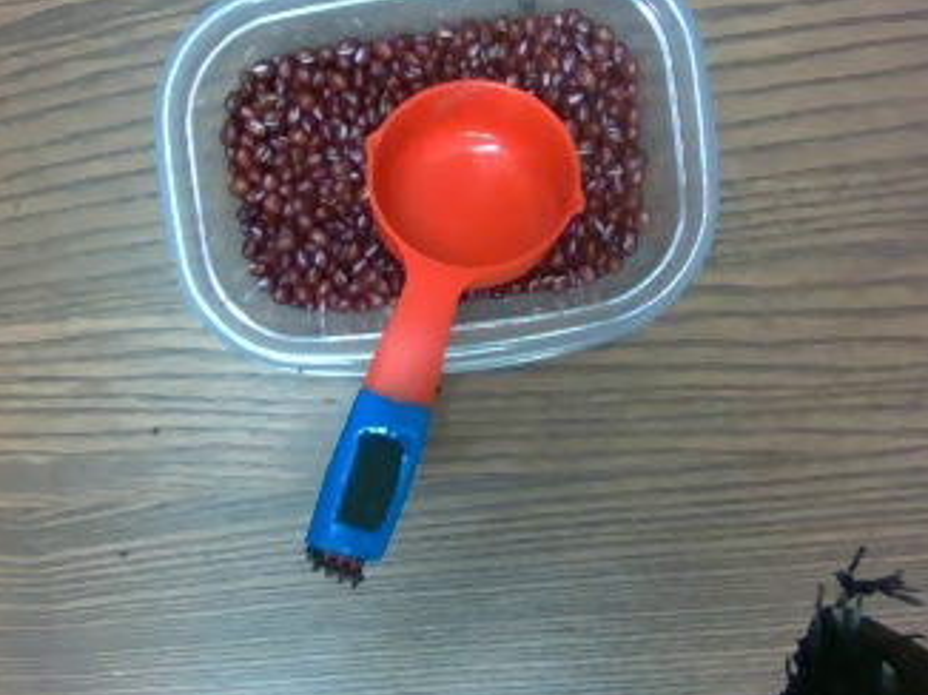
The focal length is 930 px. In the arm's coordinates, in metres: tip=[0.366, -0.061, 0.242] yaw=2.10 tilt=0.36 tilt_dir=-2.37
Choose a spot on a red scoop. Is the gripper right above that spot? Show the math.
Red scoop: at (465, 189)
Spot straight below the gripper: (407, 389)
Offset right in the image: about 0.015 m
Offset up in the image: about 0.058 m
Image right, in the arm's axes = (cos(yaw), sin(yaw)) = (cos(2.10), sin(2.10)) = (-0.505, 0.863)
Image up, in the arm's axes = (-sin(yaw), cos(yaw)) = (-0.863, -0.505)
Move = offset right * image right + offset up * image up = 0.015 * (-0.505, 0.863) + 0.058 * (-0.863, -0.505) = (-0.058, -0.016) m
Target = tip + move = (0.366, -0.061) + (-0.058, -0.016) = (0.308, -0.077) m
Length of the move = sqrt((-0.058)^2 + (-0.016)^2) = 0.060 m
Lined up (within 0.02 m)? 0.060 >= 0.02, so no
